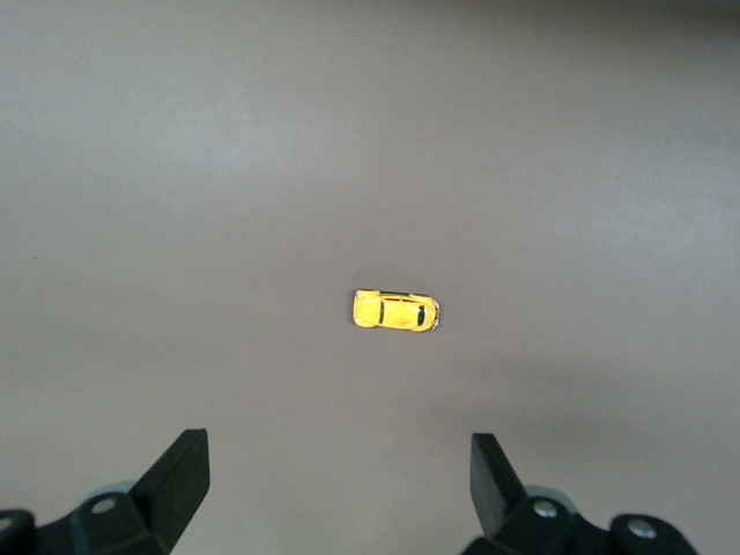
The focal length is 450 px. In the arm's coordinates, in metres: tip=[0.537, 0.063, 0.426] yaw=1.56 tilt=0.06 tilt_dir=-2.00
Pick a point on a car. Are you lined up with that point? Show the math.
Car: pixel (396, 310)
Going straight down, the gripper lands at: (378, 295)
Error right in the image ~ 0.023 m
Error up in the image ~ -0.017 m
Image right, in the arm's axes = (cos(yaw), sin(yaw)) = (cos(1.56), sin(1.56)) = (0.011, 1.000)
Image up, in the arm's axes = (-sin(yaw), cos(yaw)) = (-1.000, 0.011)
Move = error right * image right + error up * image up = 0.023 * (0.011, 1.000) + (-0.017) * (-1.000, 0.011) = (0.017, 0.023) m
Target = tip + move = (0.537, 0.063) + (0.017, 0.023) = (0.554, 0.086) m
Length of the move = sqrt(0.017**2 + 0.023**2) = 0.029 m
Lined up (within 0.02 m)? 0.029 >= 0.02, so no
